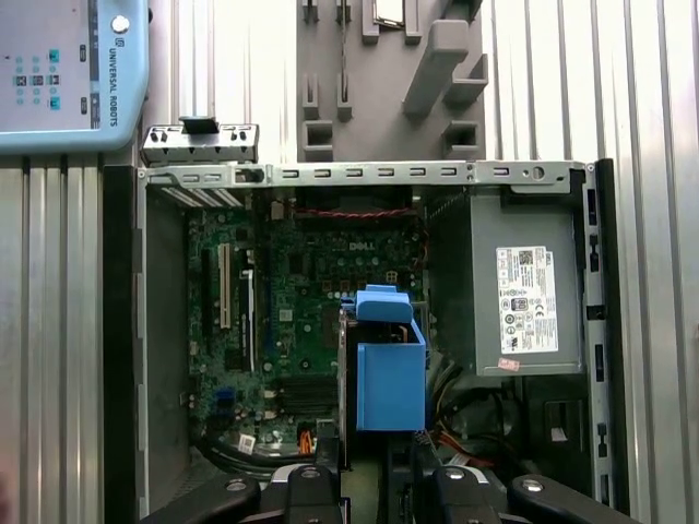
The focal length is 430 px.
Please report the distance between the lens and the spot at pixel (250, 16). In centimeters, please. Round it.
About 47 cm
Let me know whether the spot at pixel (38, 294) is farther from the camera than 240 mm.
Yes
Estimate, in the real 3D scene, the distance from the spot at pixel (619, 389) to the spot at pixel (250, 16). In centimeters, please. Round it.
About 50 cm
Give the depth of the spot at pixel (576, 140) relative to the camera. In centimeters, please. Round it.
About 48 cm
